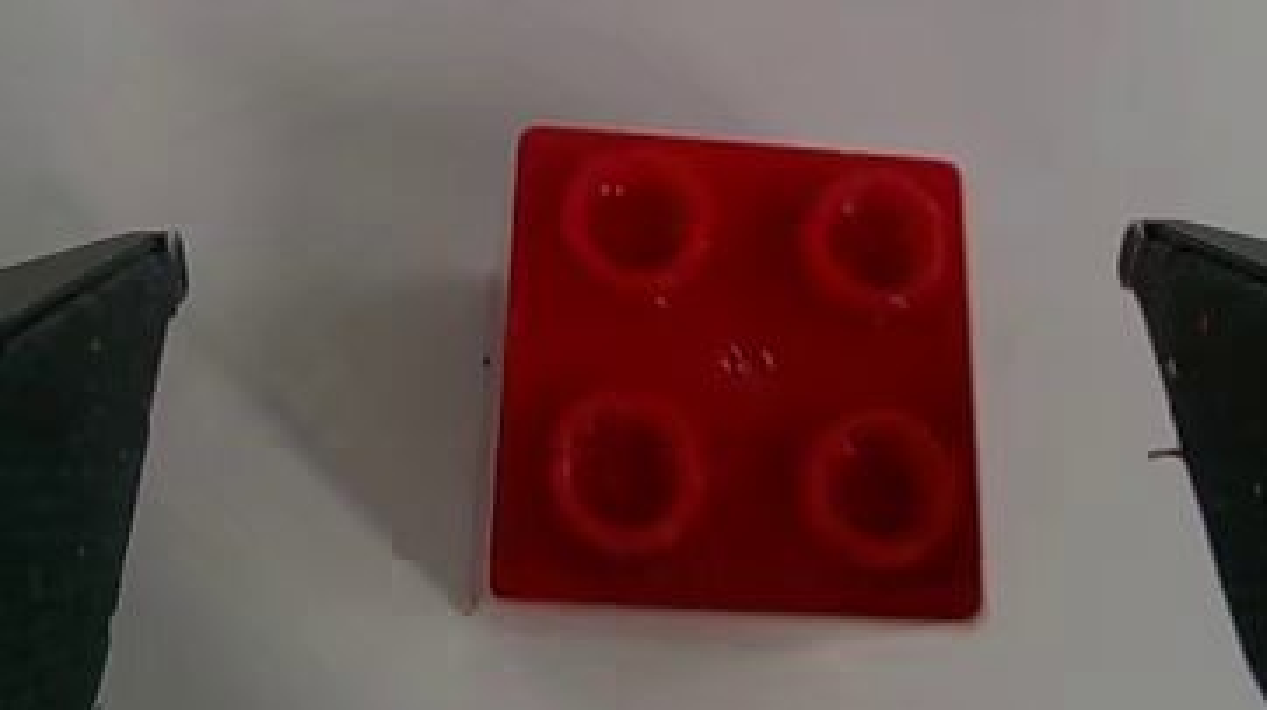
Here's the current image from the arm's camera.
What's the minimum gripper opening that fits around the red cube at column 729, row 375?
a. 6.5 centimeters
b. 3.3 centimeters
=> b
